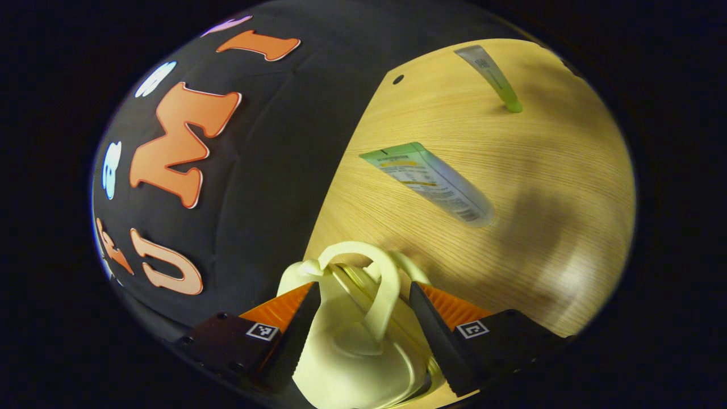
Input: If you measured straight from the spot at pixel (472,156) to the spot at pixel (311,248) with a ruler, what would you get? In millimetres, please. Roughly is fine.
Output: 563 mm
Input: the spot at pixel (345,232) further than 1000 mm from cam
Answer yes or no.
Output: no
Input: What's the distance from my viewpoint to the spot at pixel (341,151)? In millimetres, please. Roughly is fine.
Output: 609 mm
